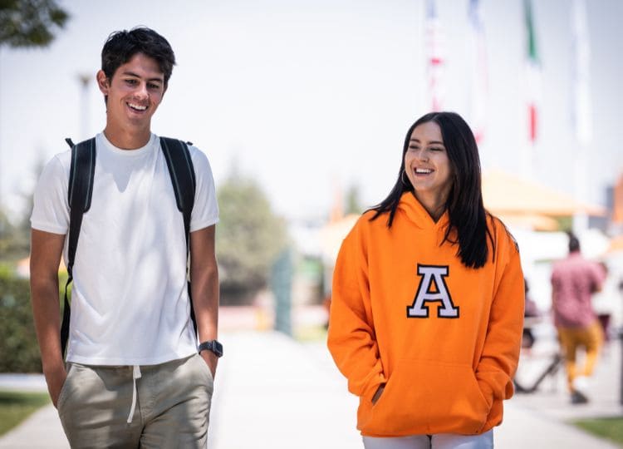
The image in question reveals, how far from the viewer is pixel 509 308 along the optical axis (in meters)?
3.17

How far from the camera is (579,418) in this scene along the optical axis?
9.52m

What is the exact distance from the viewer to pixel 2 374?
13.7m

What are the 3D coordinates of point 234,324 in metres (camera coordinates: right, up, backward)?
(-3.62, -4.72, -43.59)

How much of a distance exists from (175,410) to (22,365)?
9.52 metres

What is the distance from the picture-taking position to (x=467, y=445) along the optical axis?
3.08 metres

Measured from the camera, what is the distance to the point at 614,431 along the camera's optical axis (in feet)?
27.5

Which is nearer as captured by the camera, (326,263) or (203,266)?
(203,266)

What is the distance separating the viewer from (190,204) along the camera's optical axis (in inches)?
118

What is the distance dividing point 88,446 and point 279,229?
6692cm

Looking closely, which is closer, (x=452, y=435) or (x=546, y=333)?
(x=452, y=435)

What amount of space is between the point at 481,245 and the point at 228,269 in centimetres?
6648

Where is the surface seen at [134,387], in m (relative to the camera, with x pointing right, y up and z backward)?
(-0.54, -0.50, -2.83)

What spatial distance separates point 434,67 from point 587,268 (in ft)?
15.6

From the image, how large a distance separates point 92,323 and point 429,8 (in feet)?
42.2

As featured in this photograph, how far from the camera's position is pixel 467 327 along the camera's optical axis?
3.08 m

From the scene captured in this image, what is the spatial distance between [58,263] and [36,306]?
6.0 inches

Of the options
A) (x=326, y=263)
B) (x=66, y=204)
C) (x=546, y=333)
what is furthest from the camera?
(x=326, y=263)

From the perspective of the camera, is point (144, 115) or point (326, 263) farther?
point (326, 263)

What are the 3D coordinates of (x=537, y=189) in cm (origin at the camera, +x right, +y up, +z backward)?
(375, 57, -1541)

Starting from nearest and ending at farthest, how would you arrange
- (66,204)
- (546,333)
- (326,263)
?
1. (66,204)
2. (546,333)
3. (326,263)

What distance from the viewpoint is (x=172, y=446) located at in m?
2.86

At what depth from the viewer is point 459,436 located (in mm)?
3080
